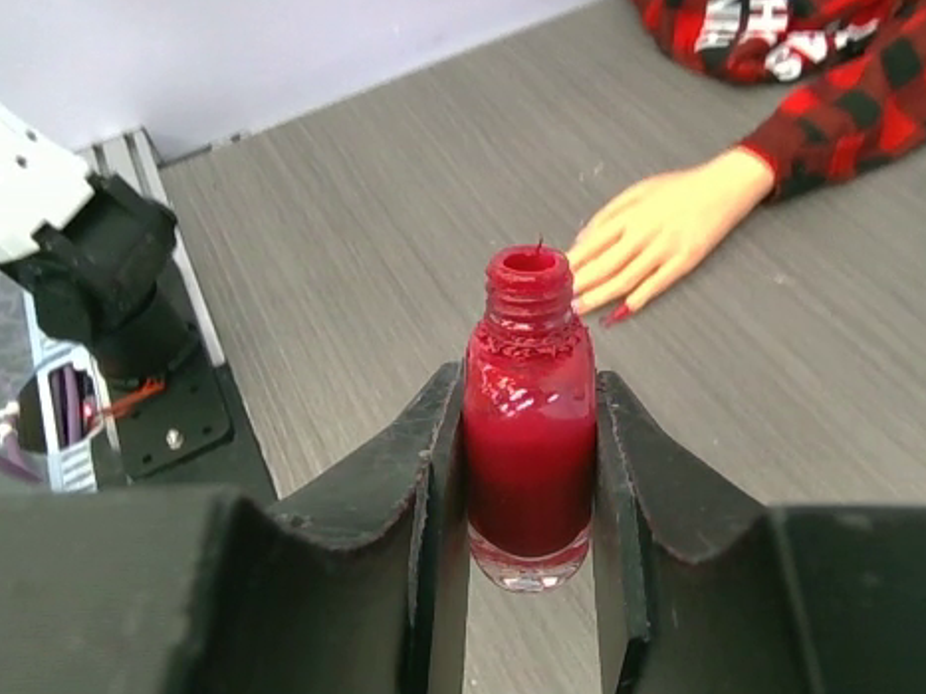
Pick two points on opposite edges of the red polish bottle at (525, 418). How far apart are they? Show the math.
True span ~ 1.9 cm
Edge pixels: (463, 418), (595, 418)
Span in the image = 595 - 463 = 132 px
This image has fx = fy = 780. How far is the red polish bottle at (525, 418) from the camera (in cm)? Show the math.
Distance from the camera = focal length * true span / span in the image = 780 * 1.9 / 132 = 11.2 cm
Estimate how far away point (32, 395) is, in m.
0.56
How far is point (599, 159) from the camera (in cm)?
67.2
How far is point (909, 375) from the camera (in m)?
0.50
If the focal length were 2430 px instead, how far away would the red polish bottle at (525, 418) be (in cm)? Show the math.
Distance from the camera = focal length * true span / span in the image = 2430 * 1.9 / 132 = 35.0 cm
